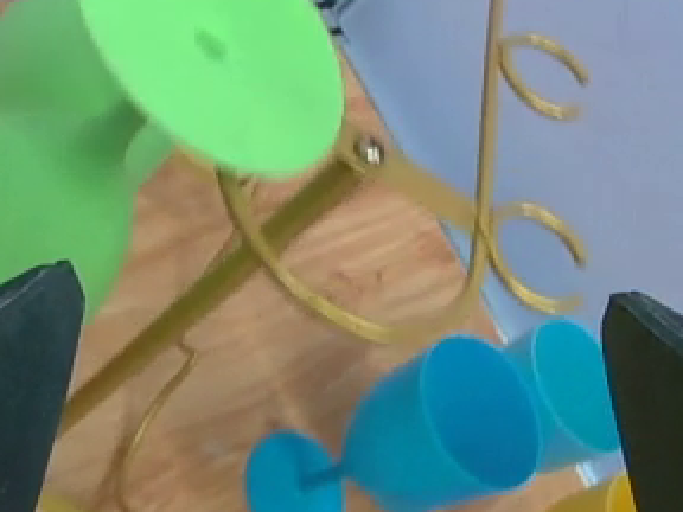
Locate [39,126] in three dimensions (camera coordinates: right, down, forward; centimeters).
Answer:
(-8.3, -3.5, 25.1)

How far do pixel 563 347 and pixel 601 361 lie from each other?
0.088 ft

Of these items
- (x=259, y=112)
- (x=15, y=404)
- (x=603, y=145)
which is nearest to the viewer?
(x=15, y=404)

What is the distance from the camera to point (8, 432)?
122 mm

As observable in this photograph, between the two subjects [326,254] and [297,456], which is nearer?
[297,456]

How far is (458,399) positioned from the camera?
52.2 cm

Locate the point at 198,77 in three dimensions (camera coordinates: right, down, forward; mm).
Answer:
(-32, -40, 202)

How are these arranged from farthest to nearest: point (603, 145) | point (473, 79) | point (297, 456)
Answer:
point (473, 79), point (603, 145), point (297, 456)

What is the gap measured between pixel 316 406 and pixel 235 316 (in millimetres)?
81

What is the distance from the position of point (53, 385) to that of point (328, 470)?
1.447ft

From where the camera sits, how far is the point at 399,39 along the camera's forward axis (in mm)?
872

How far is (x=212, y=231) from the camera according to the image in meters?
0.640

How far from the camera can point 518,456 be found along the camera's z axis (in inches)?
19.58

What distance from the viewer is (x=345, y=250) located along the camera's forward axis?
2.356 ft

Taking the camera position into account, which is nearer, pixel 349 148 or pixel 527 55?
pixel 349 148

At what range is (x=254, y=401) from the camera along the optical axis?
601 mm

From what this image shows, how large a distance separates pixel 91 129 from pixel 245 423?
369 mm

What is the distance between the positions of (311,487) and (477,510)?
0.157m

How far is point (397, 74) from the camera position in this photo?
884 mm

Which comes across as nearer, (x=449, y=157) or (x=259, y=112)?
(x=259, y=112)

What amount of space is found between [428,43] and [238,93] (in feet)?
2.208

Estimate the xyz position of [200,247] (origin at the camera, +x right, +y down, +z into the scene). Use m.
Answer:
(-0.095, -0.006, 0.627)

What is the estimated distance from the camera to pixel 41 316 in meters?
0.133
